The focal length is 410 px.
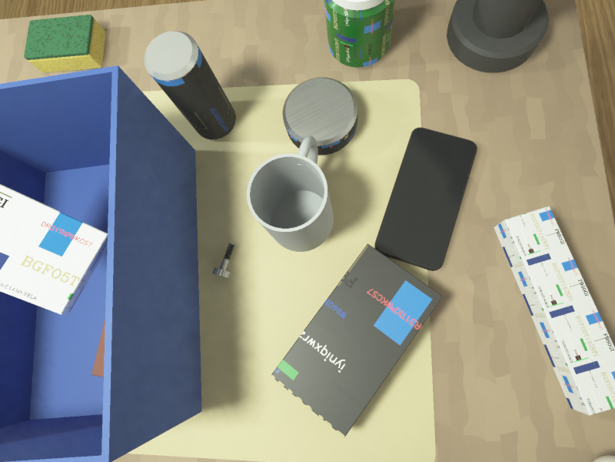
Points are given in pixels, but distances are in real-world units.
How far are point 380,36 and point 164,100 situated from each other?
0.912 feet

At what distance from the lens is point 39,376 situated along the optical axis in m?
0.46

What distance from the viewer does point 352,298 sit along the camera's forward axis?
407mm

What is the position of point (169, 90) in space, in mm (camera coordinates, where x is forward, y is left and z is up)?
(398, 134, 136)

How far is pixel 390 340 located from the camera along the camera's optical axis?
39.4 centimetres

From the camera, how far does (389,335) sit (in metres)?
0.40

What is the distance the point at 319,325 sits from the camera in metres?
0.41

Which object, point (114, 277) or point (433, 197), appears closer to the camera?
point (114, 277)

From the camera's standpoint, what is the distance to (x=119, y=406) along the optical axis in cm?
29.0

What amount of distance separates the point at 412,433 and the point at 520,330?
0.496ft

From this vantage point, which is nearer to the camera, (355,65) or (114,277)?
(114,277)

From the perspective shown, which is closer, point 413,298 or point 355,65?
point 413,298

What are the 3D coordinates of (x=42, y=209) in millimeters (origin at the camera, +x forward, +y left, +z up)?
(292, 188, 16)

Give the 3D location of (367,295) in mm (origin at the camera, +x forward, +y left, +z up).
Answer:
(406, -60, -63)

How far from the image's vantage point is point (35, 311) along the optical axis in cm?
47.8

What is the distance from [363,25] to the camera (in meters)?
0.43

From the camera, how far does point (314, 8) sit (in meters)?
0.53

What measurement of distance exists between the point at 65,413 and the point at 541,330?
0.51 m

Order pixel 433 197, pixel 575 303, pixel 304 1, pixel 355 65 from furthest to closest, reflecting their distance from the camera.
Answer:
pixel 304 1 > pixel 355 65 > pixel 433 197 > pixel 575 303

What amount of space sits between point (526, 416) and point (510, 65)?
1.232 feet

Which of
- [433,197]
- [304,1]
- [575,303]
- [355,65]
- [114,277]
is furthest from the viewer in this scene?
[304,1]

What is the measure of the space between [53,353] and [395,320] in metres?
0.38

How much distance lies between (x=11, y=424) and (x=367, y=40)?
55.7 cm
